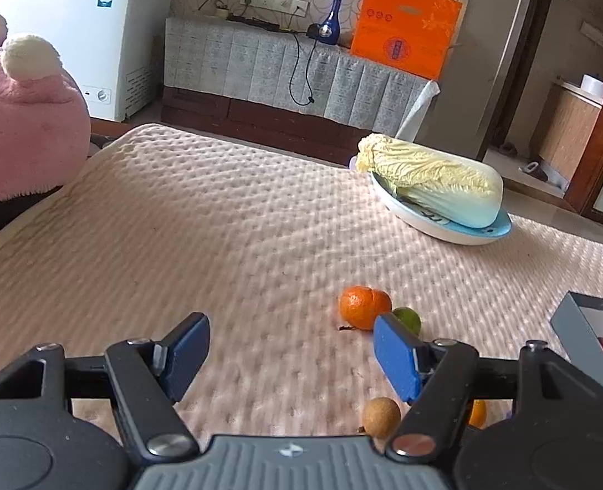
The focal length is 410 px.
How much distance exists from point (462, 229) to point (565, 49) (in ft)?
11.599

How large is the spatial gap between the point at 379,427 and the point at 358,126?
1671 mm

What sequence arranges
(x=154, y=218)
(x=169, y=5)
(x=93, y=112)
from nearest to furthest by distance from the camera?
(x=154, y=218), (x=93, y=112), (x=169, y=5)

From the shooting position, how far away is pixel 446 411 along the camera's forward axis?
0.069m

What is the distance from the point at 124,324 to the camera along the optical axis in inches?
10.03

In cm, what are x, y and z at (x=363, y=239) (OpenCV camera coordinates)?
(6.5, -0.5, 43.3)

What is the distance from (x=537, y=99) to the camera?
306.5 cm

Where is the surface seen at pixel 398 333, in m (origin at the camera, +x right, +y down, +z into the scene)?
(0.030, 0.028, 0.126)

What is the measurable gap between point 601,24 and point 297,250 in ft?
13.086

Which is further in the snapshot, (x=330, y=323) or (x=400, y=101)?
(x=400, y=101)

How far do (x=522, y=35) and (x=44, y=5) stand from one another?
2.340 meters

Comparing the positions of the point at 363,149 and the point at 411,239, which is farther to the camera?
the point at 363,149

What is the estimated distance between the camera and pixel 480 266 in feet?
1.468

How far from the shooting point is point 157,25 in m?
1.666

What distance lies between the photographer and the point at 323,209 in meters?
0.467

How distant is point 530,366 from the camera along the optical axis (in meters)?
0.082

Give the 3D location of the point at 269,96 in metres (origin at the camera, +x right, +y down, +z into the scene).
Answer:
(-0.139, -0.642, 1.706)

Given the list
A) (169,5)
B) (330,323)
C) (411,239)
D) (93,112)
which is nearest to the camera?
(330,323)

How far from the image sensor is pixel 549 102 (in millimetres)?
3010

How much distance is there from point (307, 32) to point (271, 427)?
1.970 m

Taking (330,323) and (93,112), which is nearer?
(330,323)

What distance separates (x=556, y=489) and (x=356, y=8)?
2120 millimetres

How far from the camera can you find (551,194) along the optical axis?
2536 mm
